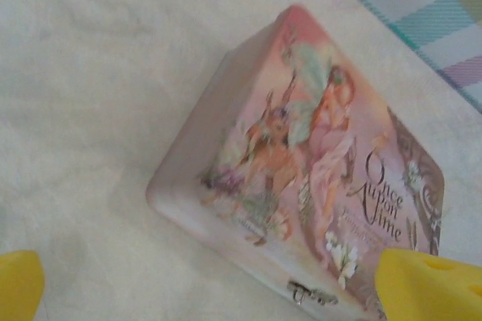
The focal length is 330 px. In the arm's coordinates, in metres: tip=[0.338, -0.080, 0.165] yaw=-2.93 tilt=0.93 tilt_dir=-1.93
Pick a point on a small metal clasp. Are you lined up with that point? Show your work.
Small metal clasp: pixel (313, 295)
Where the gripper would land if lowered vertically: (71, 252)
Offset right in the picture ≈ 0.145 m
Offset up in the picture ≈ -0.030 m
Picture right, in the arm's axes = (cos(yaw), sin(yaw)) = (cos(-2.93), sin(-2.93)) = (-0.978, -0.210)
Picture up, in the arm's axes = (-sin(yaw), cos(yaw)) = (0.210, -0.978)
Move = offset right * picture right + offset up * picture up = 0.145 * (-0.978, -0.210) + (-0.030) * (0.210, -0.978) = (-0.148, -0.001) m
Goal = tip + move = (0.338, -0.080) + (-0.148, -0.001) = (0.190, -0.081) m
Distance to move = sqrt((-0.148)^2 + (-0.001)^2) = 0.148 m
Lined up (within 0.02 m)? 0.148 >= 0.02, so no
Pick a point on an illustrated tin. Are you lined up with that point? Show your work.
Illustrated tin: pixel (313, 174)
Where the gripper would land if lowered vertically: (71, 252)
Offset right in the picture ≈ 0.127 m
Offset up in the picture ≈ 0.048 m
Picture right, in the arm's axes = (cos(yaw), sin(yaw)) = (cos(-2.93), sin(-2.93)) = (-0.978, -0.210)
Picture up, in the arm's axes = (-sin(yaw), cos(yaw)) = (0.210, -0.978)
Move = offset right * picture right + offset up * picture up = 0.127 * (-0.978, -0.210) + 0.048 * (0.210, -0.978) = (-0.114, -0.074) m
Goal = tip + move = (0.338, -0.080) + (-0.114, -0.074) = (0.224, -0.154) m
Distance to move = sqrt((-0.114)^2 + (-0.074)^2) = 0.136 m
Lined up (within 0.02 m)? 0.136 >= 0.02, so no
